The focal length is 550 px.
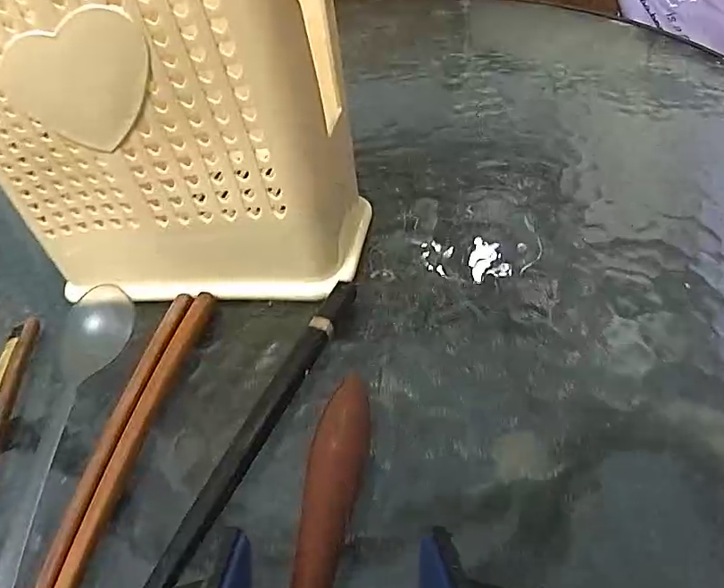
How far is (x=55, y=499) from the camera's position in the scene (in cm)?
15.1

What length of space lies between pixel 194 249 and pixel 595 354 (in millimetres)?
144

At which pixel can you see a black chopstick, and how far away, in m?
(262, 430), 0.156 m

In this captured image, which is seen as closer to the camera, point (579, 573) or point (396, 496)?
point (579, 573)

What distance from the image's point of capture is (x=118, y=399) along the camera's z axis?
178 mm

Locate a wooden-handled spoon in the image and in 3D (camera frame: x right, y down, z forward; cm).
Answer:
(329, 484), at (-0.8, 4.9, 13.6)

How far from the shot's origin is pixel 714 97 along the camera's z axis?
31.4cm

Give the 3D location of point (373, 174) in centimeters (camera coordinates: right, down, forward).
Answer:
(0.6, -5.8, 26.2)

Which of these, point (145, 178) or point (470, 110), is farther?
point (470, 110)

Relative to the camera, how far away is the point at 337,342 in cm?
18.4

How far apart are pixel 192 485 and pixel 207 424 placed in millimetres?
22

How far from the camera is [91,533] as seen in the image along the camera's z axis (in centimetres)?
13.5

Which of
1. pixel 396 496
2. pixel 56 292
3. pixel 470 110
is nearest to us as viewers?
pixel 396 496

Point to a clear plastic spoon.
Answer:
[96,340]

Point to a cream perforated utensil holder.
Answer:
(145, 89)

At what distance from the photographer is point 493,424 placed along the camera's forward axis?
15.2 centimetres

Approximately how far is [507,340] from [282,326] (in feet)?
0.255

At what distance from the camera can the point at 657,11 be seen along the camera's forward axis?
1.778 ft

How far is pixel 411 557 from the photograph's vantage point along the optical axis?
0.126m

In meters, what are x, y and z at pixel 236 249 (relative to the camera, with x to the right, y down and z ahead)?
(-0.044, -0.017, 0.192)

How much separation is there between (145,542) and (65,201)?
0.131 meters
